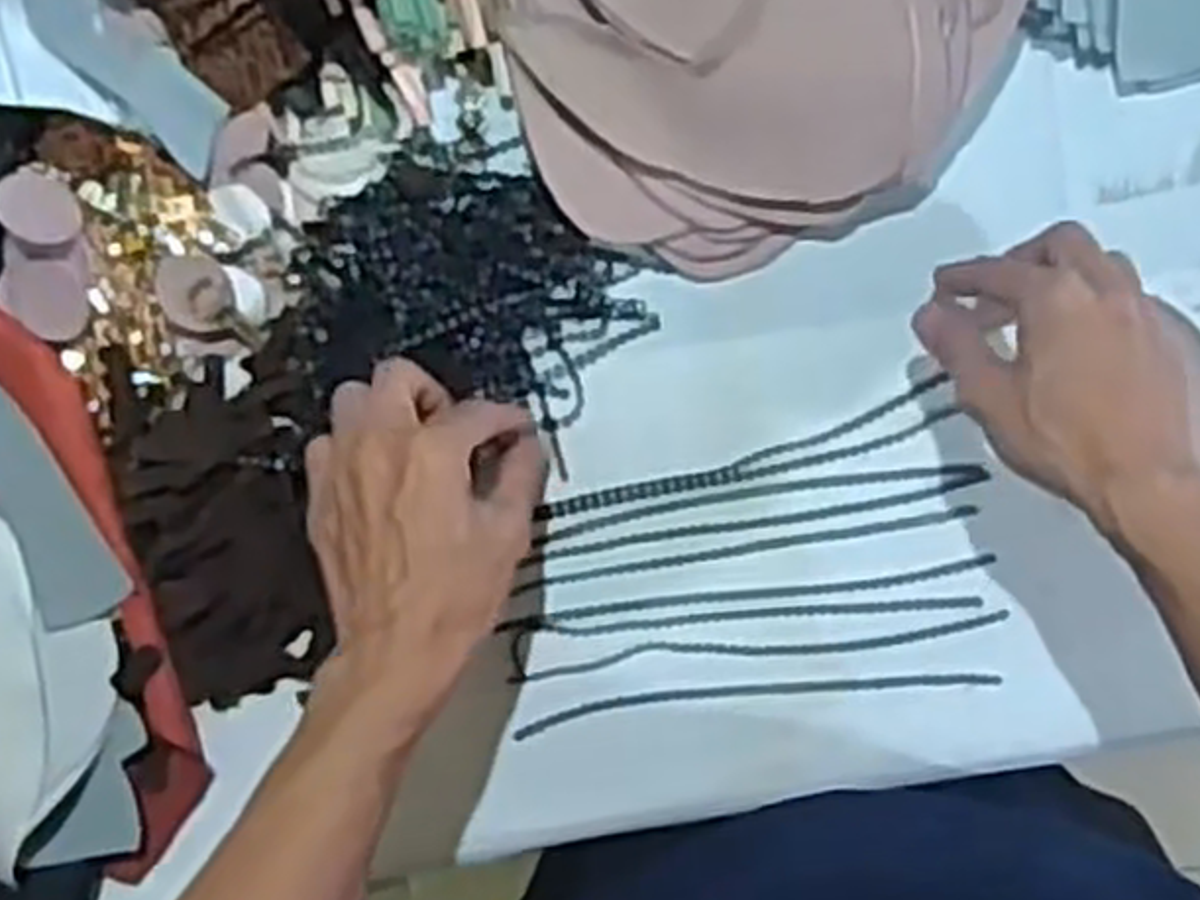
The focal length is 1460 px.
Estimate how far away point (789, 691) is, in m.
0.699
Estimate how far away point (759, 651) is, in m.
0.699
